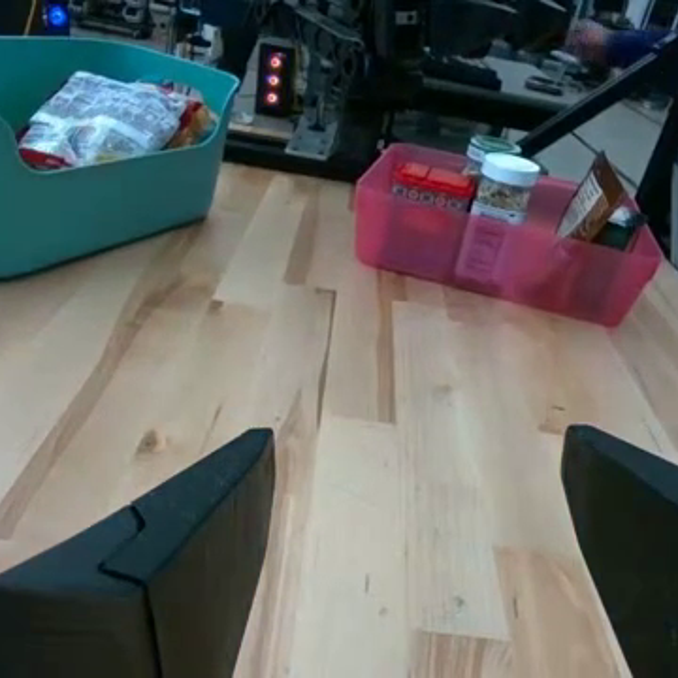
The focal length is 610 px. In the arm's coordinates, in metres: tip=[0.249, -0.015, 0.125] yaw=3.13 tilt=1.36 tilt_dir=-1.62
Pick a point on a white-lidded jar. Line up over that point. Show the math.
White-lidded jar: pixel (509, 172)
Where the gripper would land: below the image
Gap right in the image ≈ 0.106 m
Gap up in the image ≈ 0.386 m
Image right, in the arm's axes = (cos(yaw), sin(yaw)) = (cos(3.13), sin(3.13)) = (-1.000, 0.012)
Image up, in the arm's axes = (-sin(yaw), cos(yaw)) = (-0.012, -1.000)
Move = gap right × image right + gap up × image up = 0.106 × (-1.000, 0.012) + 0.386 × (-0.012, -1.000) = (-0.111, -0.385) m
Target = tip + move = (0.249, -0.015) + (-0.111, -0.385) = (0.138, -0.400) m
Length of the move = √((-0.111)² + (-0.385)²) = 0.401 m
Already lined up (within 0.02 m)? 0.401 ≥ 0.02, so no
